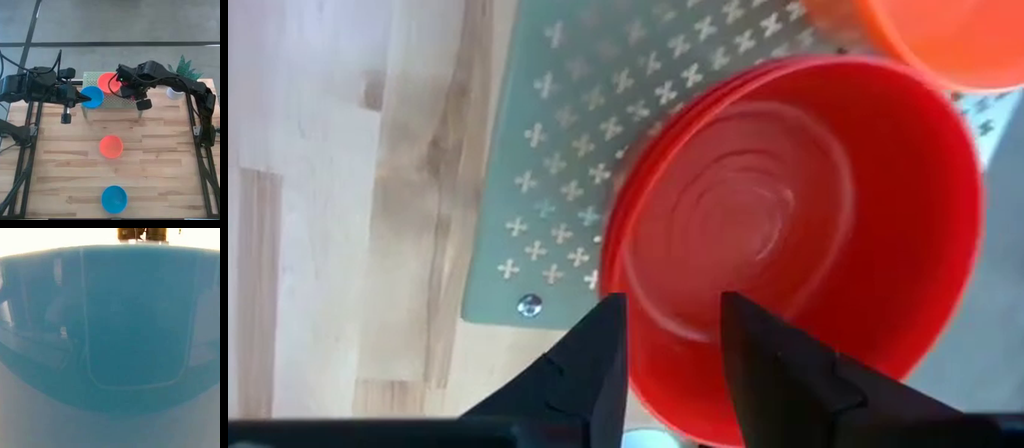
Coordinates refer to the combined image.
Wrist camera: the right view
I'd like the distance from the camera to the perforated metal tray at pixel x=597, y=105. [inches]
Looks like 7 inches.
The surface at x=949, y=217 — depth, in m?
0.15 meters or so.
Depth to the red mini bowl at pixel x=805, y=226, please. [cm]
Approximately 19 centimeters.
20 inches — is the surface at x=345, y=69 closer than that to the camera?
Yes.
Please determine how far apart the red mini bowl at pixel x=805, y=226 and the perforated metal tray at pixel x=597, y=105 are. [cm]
About 9 centimeters apart.
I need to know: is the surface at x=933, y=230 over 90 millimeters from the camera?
Yes.
